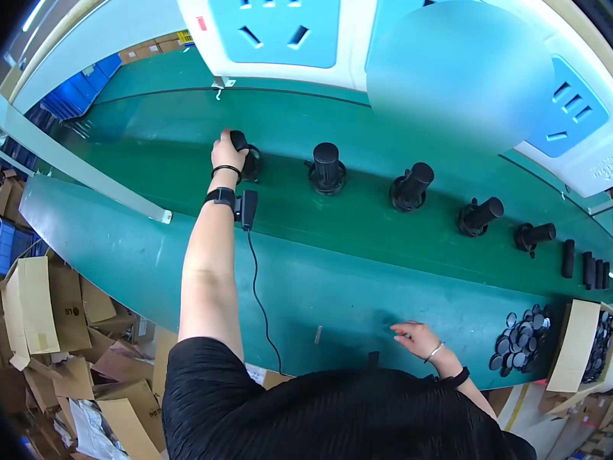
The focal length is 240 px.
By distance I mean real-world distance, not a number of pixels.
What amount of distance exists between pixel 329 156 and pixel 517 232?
69.7 cm

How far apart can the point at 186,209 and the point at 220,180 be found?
31.0 centimetres

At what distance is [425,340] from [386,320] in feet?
0.518

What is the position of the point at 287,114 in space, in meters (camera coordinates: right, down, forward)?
(-0.065, -0.378, 0.709)

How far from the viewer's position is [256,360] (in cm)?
54.2

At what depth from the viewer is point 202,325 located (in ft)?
0.740

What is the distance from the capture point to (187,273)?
28.5 centimetres

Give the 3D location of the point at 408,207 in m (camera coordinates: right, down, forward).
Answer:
(0.260, -0.059, 0.565)

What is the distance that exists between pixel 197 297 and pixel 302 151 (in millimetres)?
517

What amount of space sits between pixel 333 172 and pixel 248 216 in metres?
0.259

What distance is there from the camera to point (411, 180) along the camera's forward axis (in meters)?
0.489

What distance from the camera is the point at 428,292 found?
55.8 centimetres

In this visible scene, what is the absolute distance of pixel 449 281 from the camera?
56.3 centimetres

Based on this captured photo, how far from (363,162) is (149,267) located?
0.718m

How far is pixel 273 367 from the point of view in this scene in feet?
1.755

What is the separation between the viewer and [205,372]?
170 mm

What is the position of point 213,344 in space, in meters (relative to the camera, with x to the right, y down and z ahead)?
(-0.098, 0.116, 0.210)

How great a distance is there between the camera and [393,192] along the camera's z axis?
0.584 meters
